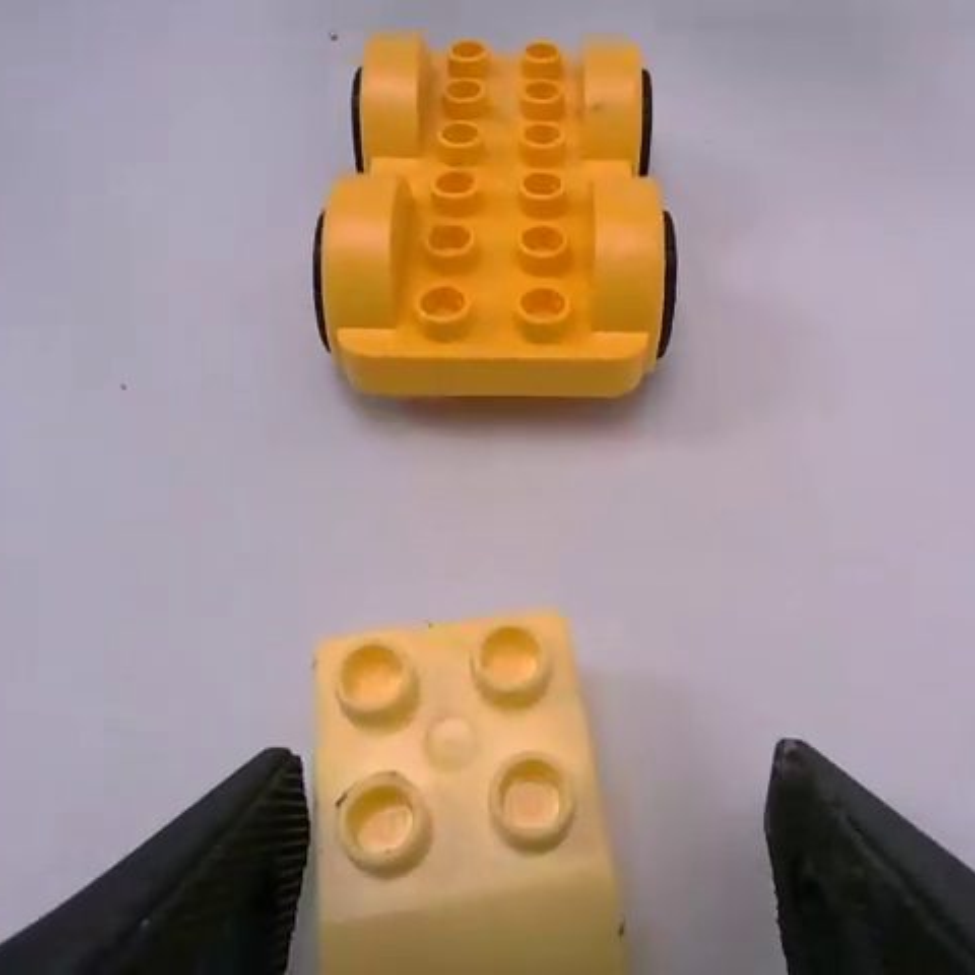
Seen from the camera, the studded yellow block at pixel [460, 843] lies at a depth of 8.5 cm.
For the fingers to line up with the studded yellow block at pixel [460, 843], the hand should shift 0.8 cm left.
